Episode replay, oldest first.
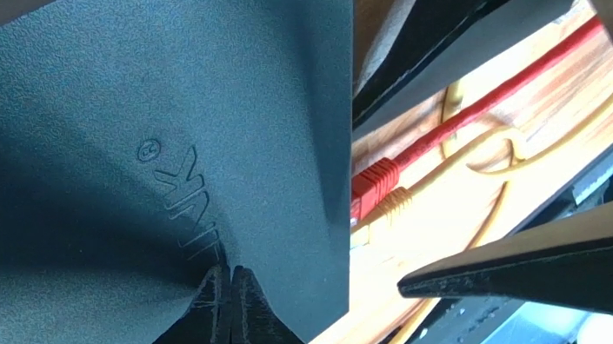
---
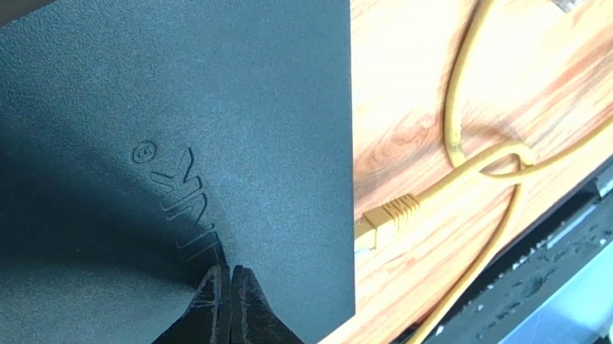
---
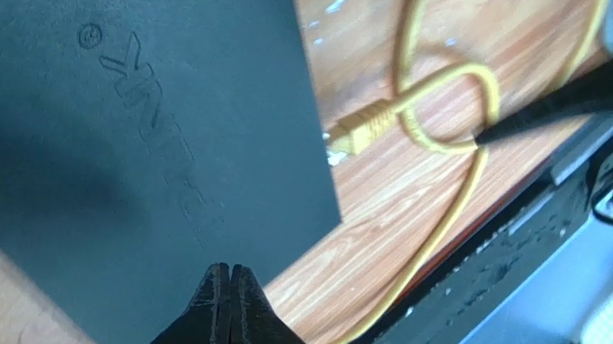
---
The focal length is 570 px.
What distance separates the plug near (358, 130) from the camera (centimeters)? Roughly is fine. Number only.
21
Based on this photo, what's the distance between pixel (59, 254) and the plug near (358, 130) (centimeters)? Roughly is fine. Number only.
12
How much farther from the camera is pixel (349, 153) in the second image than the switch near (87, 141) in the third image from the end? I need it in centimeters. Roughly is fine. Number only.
6
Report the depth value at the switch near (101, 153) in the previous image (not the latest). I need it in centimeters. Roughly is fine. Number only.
10
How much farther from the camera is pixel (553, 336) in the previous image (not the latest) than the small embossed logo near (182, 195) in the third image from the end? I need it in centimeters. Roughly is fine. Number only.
51
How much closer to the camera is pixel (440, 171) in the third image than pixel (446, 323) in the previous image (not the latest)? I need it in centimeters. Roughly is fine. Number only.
6
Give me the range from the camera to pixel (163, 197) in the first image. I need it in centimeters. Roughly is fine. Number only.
12
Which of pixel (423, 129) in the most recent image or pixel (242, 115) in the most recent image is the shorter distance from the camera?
pixel (242, 115) in the most recent image
